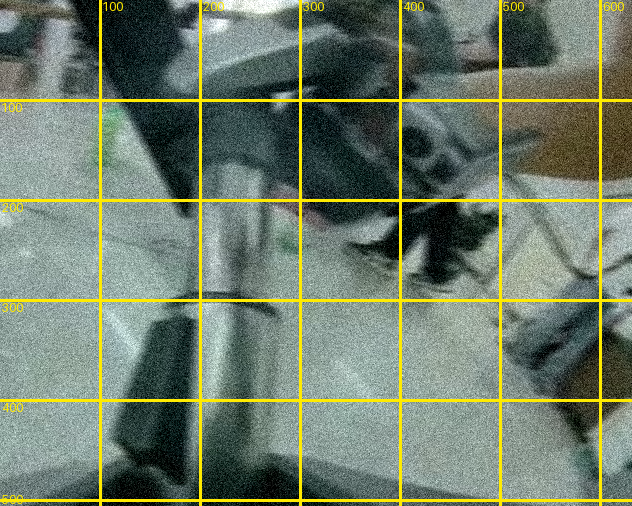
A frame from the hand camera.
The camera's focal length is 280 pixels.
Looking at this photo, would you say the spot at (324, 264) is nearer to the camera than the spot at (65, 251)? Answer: no
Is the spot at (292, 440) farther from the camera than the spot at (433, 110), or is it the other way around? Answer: the spot at (292, 440)
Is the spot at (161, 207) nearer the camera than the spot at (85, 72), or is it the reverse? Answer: the spot at (161, 207)
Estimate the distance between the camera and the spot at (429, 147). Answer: 15.4 cm
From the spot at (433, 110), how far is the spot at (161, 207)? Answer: 90.7 cm
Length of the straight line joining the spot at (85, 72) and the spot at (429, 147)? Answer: 406.7 cm
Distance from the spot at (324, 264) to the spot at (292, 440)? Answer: 84.9 cm
